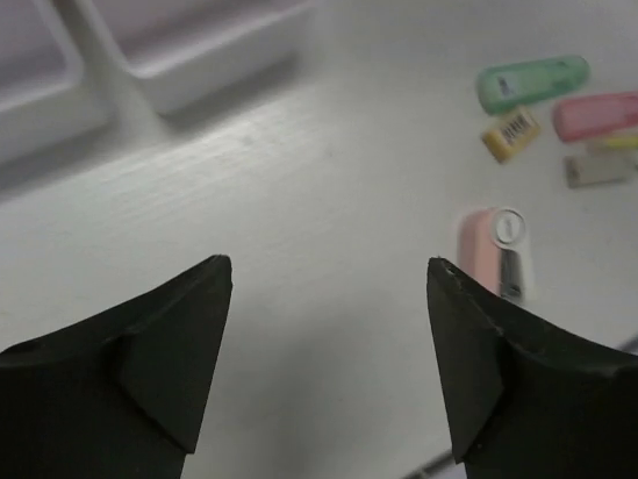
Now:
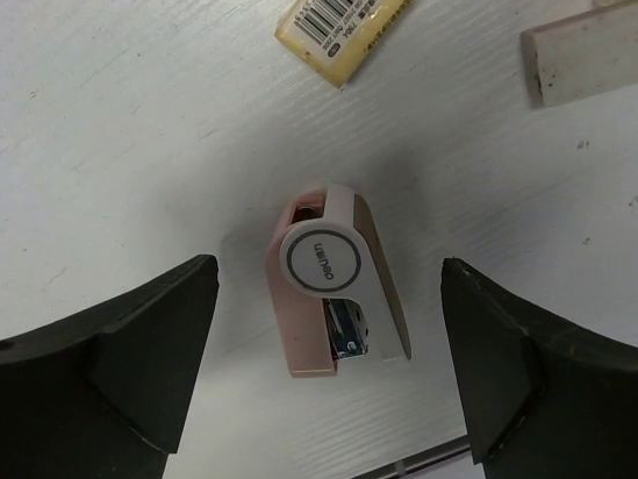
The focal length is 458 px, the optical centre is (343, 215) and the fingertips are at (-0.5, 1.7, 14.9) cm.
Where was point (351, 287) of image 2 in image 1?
[517, 242]
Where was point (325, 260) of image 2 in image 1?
[509, 226]
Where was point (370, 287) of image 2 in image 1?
[525, 244]
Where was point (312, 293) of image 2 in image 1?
[499, 244]
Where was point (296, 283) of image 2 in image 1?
[495, 237]
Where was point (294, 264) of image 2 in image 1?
[495, 226]
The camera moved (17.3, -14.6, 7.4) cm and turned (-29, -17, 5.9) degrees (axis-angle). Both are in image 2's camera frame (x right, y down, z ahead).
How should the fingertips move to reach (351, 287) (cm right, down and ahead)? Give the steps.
Match in image 1: (517, 242)
Lens distortion: small
With the camera's turn undone = (517, 242) rotated by (29, 17, -5.9) degrees = (728, -62)
Disparity in x = 728 - 351 = 377 px
Pixels from centre = 728 - 343 = 385 px
Depth = (focal length * move right - pixels from centre * move ahead) / disparity = (458 * 17.3 - 385 * 7.4) / 377 = (7923.4 - 2849) / 377 = 5074.4 / 377 = 13.5 cm
Right of the camera = (x - centre x) * depth / focal length = (351 - 343) * 13.5 / 458 = 0.2 cm
Down from the camera = (y - centre y) * depth / focal length = (287 - 215) * 13.5 / 458 = 2.1 cm
From the fingertips = (right, down, depth) - fingertips = (0.2, 2.1, 13.5) - (-0.5, 1.7, 14.9) = (0.7, 0.4, -1.4) cm
Between the fingers? yes
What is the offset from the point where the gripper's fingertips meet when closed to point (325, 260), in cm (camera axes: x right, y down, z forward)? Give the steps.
Match in image 1: (509, 226)
Lens distortion: small
With the camera's turn undone = (509, 226) rotated by (29, 17, -5.9) degrees = (720, -84)
Disparity in x = 720 - 325 = 395 px
Pixels from centre = 720 - 343 = 377 px
Depth = (focal length * move right - pixels from centre * move ahead) / disparity = (458 * 17.3 - 377 * 7.4) / 395 = (7923.4 - 2789.8) / 395 = 5133.6 / 395 = 13.0 cm
Right of the camera = (x - centre x) * depth / focal length = (325 - 343) * 13.0 / 458 = -0.5 cm
Down from the camera = (y - centre y) * depth / focal length = (260 - 215) * 13.0 / 458 = 1.3 cm
From the fingertips = (right, down, depth) - fingertips = (-0.5, 1.3, 13.0) - (-0.5, 1.7, 14.9) = (0.0, -0.4, -1.9) cm
Between the fingers? maybe
